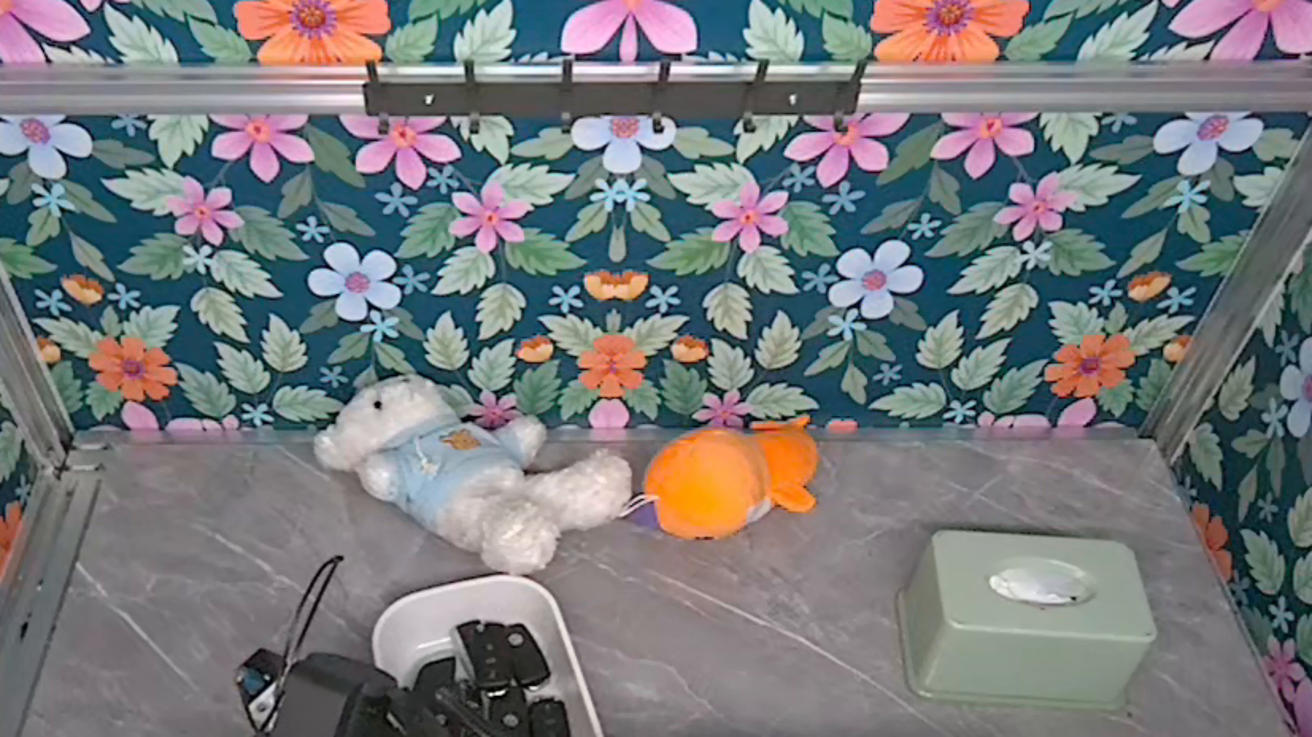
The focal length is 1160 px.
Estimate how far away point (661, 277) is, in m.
1.123
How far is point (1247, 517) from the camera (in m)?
1.132
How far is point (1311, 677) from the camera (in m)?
1.044
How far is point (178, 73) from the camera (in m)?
0.950
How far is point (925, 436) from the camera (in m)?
1.258
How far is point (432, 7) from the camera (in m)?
0.914
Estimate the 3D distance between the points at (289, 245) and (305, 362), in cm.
14.2
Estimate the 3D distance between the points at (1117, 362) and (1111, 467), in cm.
10.7
